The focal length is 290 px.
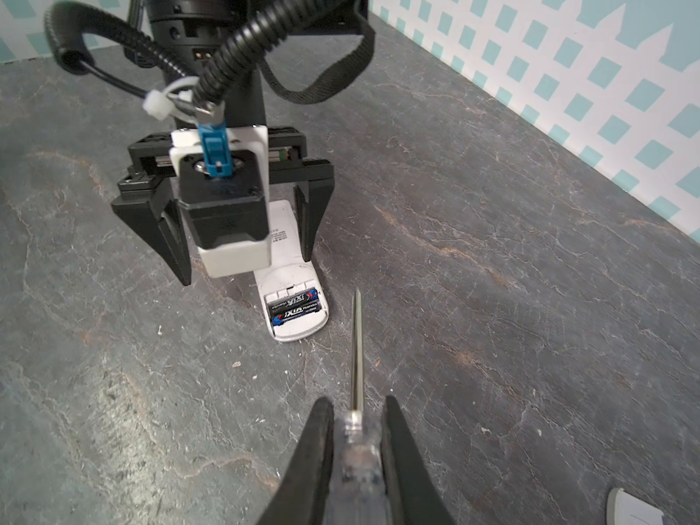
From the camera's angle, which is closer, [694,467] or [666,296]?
[694,467]

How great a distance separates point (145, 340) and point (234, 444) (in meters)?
0.12

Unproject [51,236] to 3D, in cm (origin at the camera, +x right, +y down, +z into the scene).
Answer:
(-29.8, -2.5, 30.1)

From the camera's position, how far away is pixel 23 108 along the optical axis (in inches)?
15.46

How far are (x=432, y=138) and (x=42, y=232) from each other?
47.8 cm

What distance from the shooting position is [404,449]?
6.6 cm

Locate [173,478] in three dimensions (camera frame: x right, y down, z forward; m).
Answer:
(-0.123, 0.141, 0.215)

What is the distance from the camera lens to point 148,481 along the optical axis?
8.38 inches

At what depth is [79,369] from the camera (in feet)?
0.80

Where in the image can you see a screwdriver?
(356,355)

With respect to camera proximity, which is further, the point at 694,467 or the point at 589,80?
the point at 589,80

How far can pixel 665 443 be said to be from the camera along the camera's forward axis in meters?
0.25

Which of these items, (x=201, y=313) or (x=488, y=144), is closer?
(x=201, y=313)

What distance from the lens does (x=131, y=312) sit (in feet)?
0.89

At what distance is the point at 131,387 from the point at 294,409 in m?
0.13

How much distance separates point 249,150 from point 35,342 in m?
0.26

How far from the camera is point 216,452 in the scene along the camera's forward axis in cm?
22.5

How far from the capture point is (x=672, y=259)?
356mm
